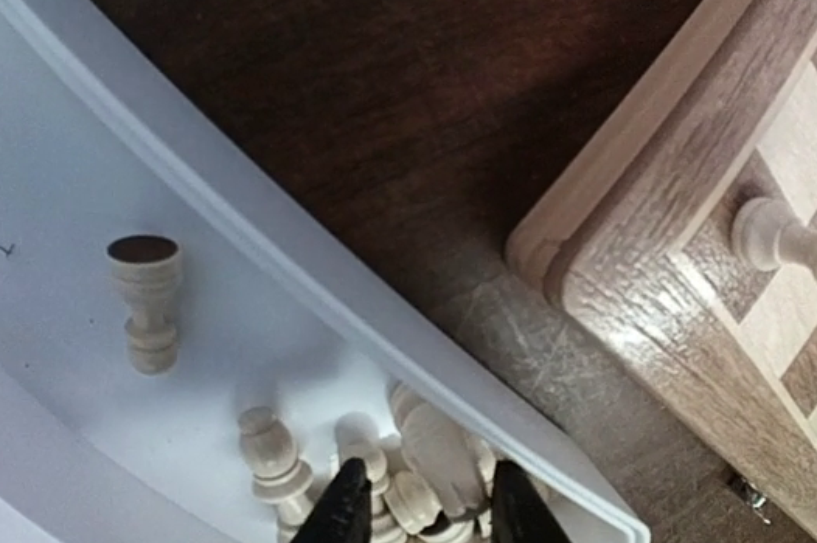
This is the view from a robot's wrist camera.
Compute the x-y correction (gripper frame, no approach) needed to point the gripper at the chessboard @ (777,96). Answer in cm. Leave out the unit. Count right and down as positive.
(7.9, -6.9)

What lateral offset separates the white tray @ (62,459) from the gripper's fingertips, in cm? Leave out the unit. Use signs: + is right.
-8.5

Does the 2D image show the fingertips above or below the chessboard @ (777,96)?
below

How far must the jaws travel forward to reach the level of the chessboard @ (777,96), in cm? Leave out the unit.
4.0

